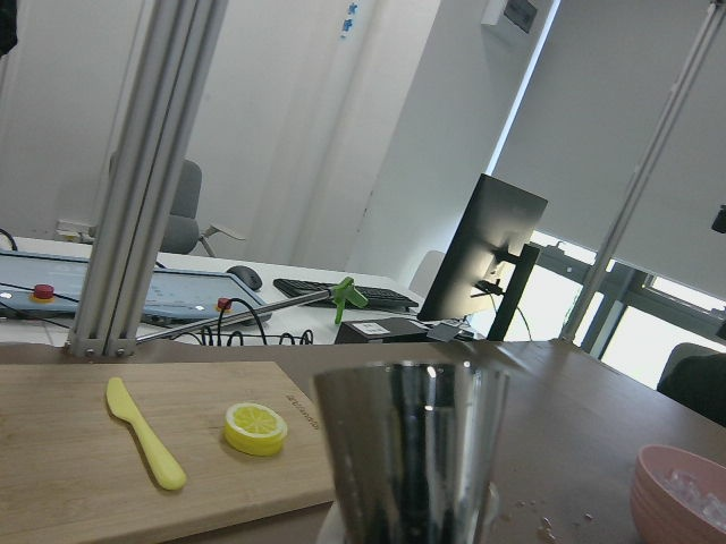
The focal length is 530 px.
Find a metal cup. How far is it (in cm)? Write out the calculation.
Location: (412, 425)
Edges: (329, 452), (492, 452)
Size in the image = 492 - 329 = 163 px
Real size ≈ 4.6 cm
Depth = focal length · real size / size in the image = 530 · 4.6 / 163 = 15.0 cm
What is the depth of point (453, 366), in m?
0.146
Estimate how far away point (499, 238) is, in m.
1.188
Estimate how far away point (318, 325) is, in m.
1.232
